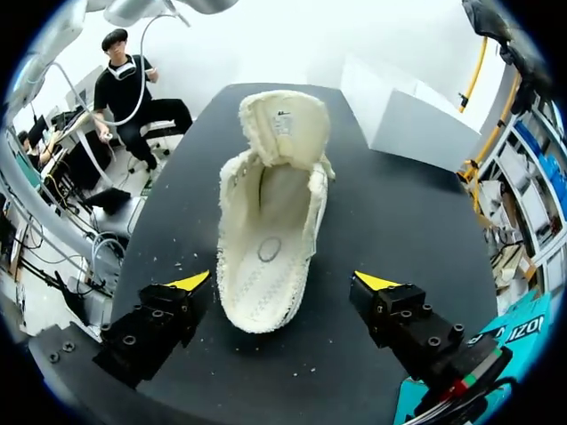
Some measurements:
Given the surface at (145, 283) and the surface at (420, 229), the farther one from the lens is the surface at (420, 229).
The surface at (239, 365) is at a depth of 141 millimetres.
From where the picture was taken, the surface at (392, 66) is about 413 millimetres away.
Depth-wise, of the surface at (256, 240) and the surface at (350, 211), the nearer is the surface at (256, 240).
